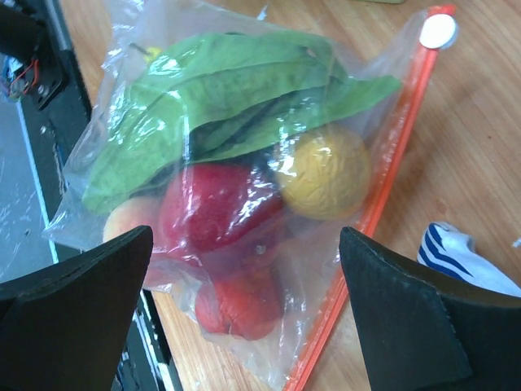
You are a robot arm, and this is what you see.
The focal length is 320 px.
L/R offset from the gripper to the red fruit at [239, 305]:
left: 5 mm
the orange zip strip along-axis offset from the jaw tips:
79 mm
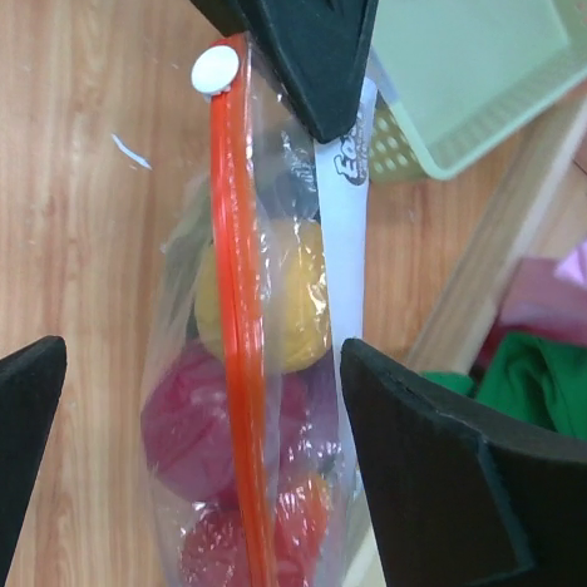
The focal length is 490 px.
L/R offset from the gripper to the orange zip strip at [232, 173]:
right: 9 mm
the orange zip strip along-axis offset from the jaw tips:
33 mm
